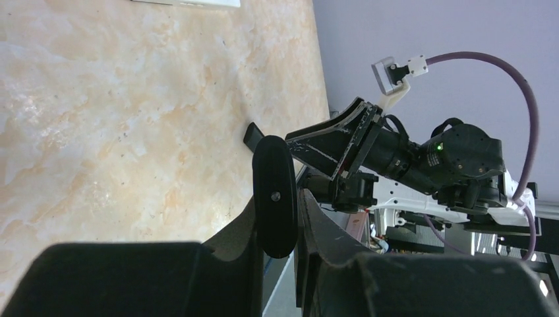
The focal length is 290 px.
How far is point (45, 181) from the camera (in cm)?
20.9
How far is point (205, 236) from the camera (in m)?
0.369
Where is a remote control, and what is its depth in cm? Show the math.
Location: (275, 179)
Endpoints: (273, 135), (276, 258)
Size in pixels = √((276 − 273)² + (258 − 135)²) = 123 px
Physical size ≈ 4.2 cm
Depth = focal length × physical size / size in pixels = 290 × 4.2 / 123 = 9.9 cm
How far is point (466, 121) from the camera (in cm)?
72.6
